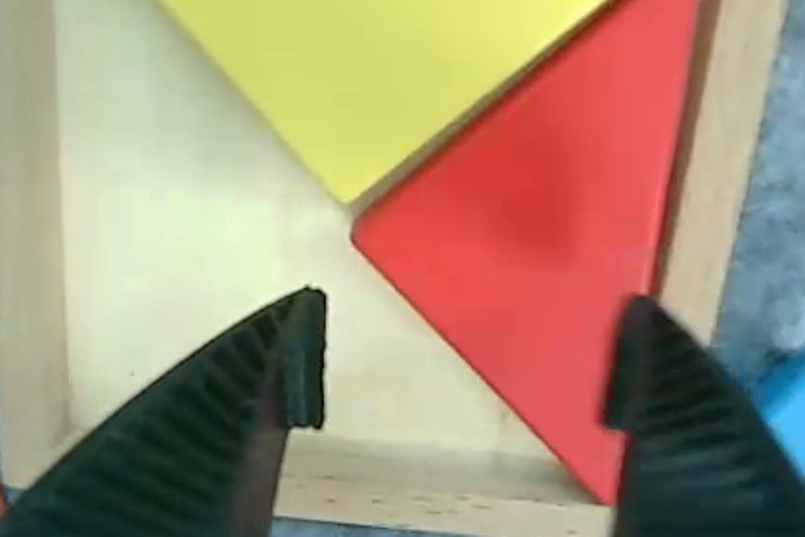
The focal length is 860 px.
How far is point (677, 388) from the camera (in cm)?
10.1
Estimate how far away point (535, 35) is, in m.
0.13
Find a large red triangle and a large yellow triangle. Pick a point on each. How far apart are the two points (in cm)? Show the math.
Large red triangle: at (520, 238), depth ≈ 14.1 cm
Large yellow triangle: at (367, 8), depth ≈ 13.1 cm
Difference in the image plane ≈ 4.4 cm
Depth difference = 14.1 − 13.1 = 1.0 cm
Total distance = √(difference in the image plane² + depth difference²) = √(4.4² + 1.0²) = 4.5 cm
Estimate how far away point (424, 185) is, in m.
0.14
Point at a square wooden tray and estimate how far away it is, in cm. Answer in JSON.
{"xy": [77, 298], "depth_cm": 15.5}
